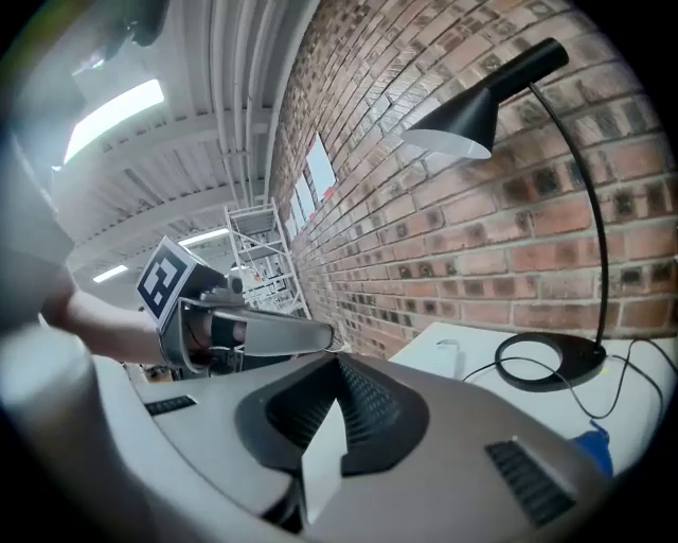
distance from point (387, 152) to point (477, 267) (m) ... 0.4
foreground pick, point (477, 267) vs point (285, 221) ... point (477, 267)
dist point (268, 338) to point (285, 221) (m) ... 1.8
